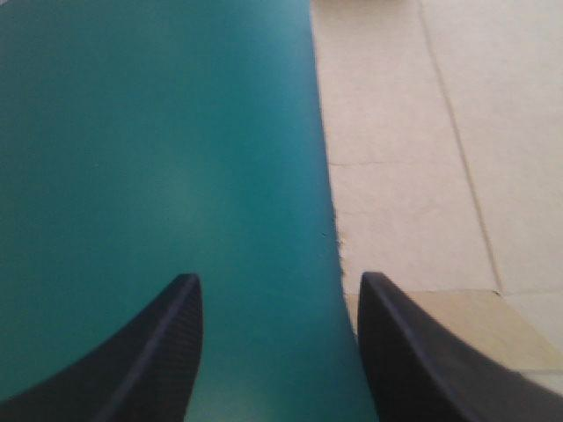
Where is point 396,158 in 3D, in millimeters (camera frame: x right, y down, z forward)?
(89, -23, 327)

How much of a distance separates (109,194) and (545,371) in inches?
13.32

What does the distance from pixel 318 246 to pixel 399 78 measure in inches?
6.05

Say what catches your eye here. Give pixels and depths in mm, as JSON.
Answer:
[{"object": "box", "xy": [413, 132], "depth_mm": 333}]

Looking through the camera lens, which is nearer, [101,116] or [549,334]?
[549,334]

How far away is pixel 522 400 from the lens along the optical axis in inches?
2.47

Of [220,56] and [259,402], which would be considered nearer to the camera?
[259,402]

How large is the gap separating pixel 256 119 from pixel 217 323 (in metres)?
0.170

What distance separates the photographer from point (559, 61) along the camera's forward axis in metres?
0.325

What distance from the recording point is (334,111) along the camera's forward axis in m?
0.358

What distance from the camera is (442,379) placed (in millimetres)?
69

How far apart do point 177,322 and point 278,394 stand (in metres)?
0.219

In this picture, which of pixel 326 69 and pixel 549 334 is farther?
pixel 326 69

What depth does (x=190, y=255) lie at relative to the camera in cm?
34.1

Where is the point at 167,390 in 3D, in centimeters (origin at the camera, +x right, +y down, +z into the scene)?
(-2.2, 4.1, 8.9)

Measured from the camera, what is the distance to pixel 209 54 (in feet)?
1.370

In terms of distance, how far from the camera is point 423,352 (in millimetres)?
78

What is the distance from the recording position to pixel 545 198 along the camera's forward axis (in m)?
0.289
